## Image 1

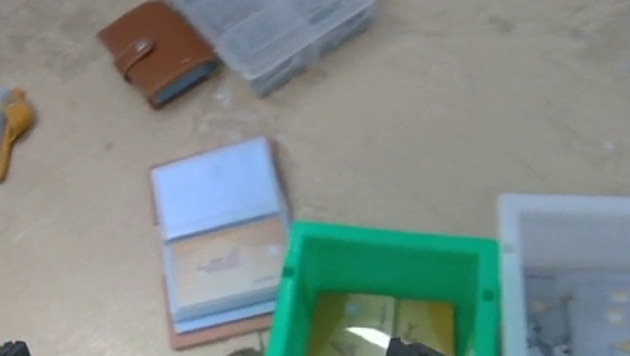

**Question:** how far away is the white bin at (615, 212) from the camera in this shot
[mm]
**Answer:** around 385 millimeters

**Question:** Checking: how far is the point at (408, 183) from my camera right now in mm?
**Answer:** around 499 millimeters

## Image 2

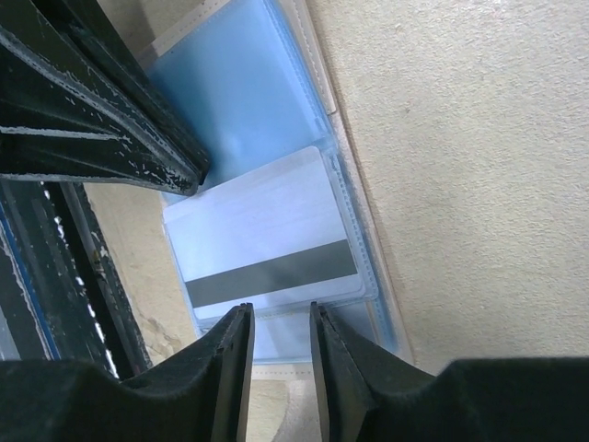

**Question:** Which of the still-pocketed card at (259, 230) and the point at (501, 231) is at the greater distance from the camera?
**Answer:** the still-pocketed card at (259, 230)

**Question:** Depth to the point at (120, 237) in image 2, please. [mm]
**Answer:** around 225 millimeters

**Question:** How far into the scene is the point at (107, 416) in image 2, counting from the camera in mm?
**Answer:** around 39 millimeters

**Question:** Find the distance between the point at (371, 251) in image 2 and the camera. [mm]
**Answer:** around 145 millimeters

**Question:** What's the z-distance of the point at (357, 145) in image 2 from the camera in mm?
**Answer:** around 144 millimeters

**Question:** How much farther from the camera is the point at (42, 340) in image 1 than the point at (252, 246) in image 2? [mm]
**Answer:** 294 millimeters

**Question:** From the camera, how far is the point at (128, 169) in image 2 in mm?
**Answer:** around 157 millimeters

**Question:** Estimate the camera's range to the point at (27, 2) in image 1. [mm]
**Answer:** around 662 millimeters

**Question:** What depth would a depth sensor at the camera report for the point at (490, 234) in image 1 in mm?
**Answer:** around 471 millimeters

